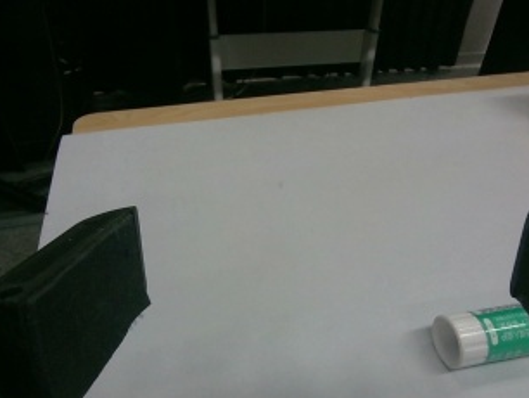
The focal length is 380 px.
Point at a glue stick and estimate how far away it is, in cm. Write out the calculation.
Location: (481, 336)
Endpoints: (489, 308), (498, 361)
Size in pixels = sqrt((498 - 489)**2 + (361 - 308)**2) = 54 px
Actual size ~ 2.5 cm
Depth = focal length * actual size / size in pixels = 380 * 2.5 / 54 = 17.6 cm
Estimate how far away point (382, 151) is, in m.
0.366
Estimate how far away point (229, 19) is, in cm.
165.5
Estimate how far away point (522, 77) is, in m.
0.640
